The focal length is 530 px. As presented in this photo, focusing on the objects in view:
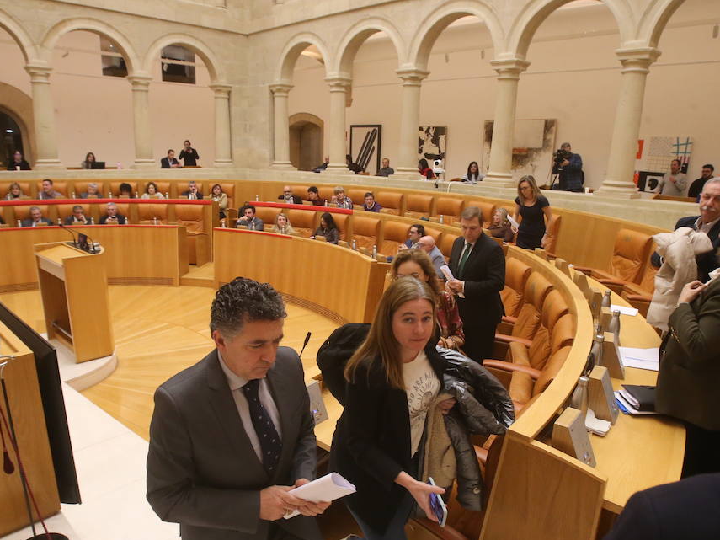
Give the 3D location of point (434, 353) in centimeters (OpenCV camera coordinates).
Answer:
(28, 32, 198)

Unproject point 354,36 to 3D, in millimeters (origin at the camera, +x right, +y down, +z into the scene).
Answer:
(-121, -5240, 12296)

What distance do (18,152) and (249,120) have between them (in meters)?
5.69

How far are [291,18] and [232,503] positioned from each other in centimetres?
1381

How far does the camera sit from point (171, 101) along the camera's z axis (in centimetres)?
1687

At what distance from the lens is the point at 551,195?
889 cm

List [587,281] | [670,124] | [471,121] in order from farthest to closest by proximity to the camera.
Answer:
[471,121] → [670,124] → [587,281]

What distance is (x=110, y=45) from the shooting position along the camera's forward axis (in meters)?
15.5

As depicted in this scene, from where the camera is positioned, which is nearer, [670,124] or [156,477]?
[156,477]

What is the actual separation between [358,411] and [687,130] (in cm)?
1175

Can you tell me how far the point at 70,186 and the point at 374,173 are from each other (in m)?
8.48

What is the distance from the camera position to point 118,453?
3.38m

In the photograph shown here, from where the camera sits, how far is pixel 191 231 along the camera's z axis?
951cm

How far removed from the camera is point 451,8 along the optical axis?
410 inches

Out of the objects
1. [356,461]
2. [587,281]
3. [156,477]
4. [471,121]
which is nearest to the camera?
[156,477]

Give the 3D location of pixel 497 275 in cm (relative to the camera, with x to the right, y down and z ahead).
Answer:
(93, 5, 356)

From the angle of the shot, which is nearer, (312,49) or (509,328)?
(509,328)

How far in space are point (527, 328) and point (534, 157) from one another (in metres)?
10.1

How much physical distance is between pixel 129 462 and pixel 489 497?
7.99 ft

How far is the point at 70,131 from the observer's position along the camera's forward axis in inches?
603

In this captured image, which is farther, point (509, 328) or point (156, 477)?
point (509, 328)

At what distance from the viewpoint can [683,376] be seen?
80.9 inches

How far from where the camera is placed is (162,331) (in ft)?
21.6
